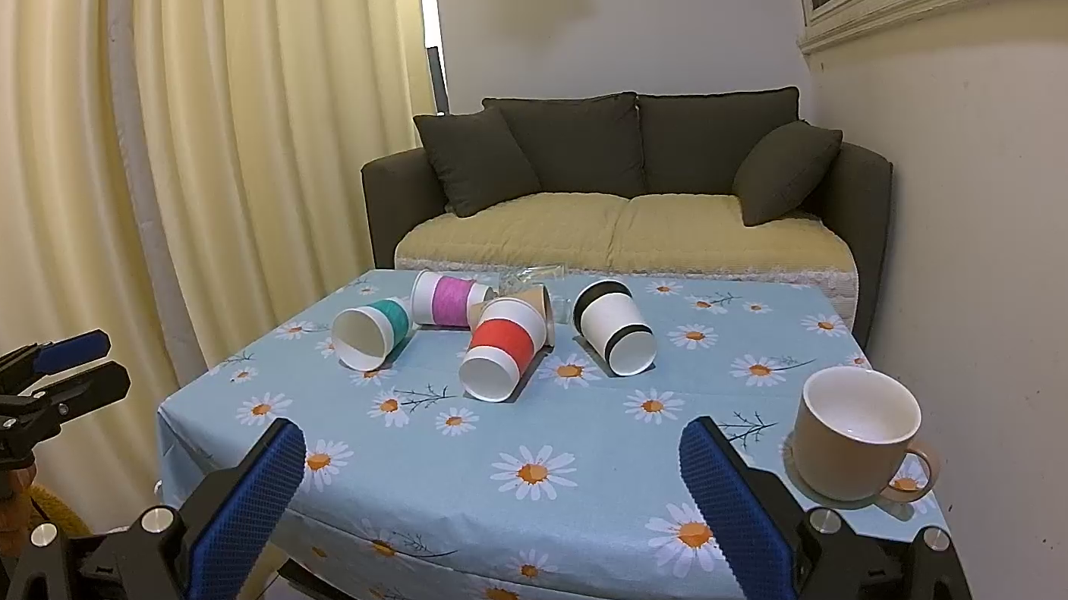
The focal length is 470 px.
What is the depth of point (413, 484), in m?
0.341
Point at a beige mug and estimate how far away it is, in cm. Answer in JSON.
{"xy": [858, 420], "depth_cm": 24.6}
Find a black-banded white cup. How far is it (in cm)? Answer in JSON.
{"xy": [609, 321], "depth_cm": 45.4}
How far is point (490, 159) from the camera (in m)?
1.355
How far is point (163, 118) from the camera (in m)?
0.790
